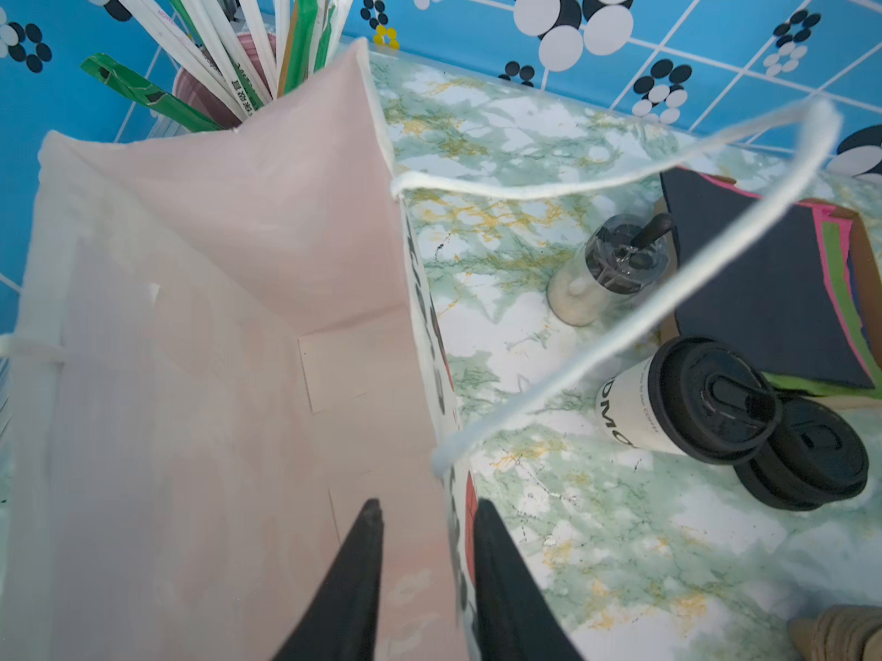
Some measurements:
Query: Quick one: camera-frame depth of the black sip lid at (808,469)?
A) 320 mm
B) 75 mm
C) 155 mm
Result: A
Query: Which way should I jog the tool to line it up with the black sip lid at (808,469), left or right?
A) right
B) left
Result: A
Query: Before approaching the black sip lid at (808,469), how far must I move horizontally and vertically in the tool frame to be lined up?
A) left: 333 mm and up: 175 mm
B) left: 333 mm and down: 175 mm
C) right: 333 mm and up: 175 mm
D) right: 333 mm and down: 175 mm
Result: D
